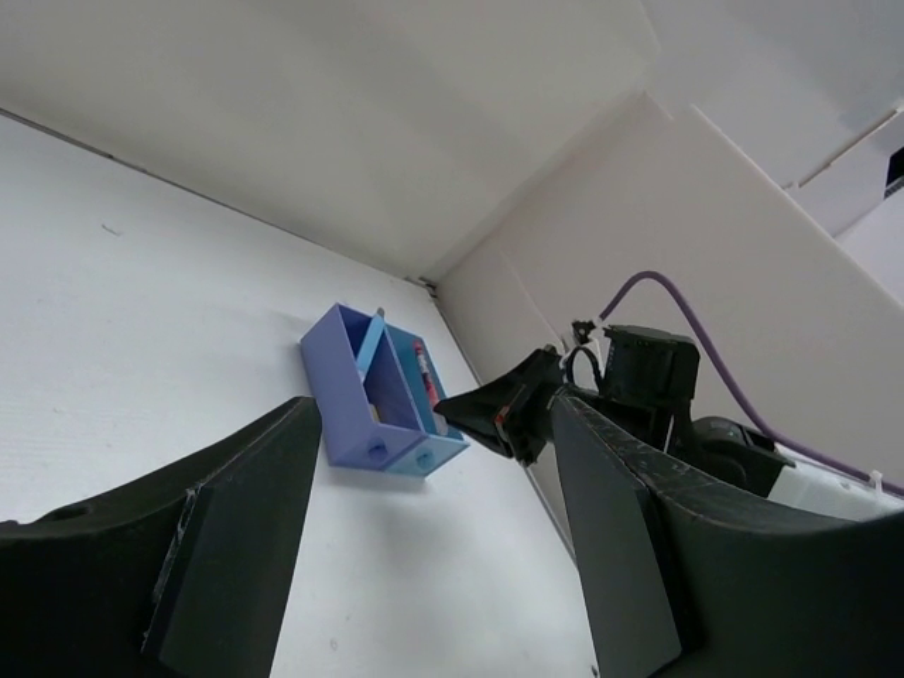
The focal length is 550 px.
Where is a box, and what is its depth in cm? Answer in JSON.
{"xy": [403, 444], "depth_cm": 56.9}
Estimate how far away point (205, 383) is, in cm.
49.8
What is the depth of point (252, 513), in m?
0.101
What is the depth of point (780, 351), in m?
0.752
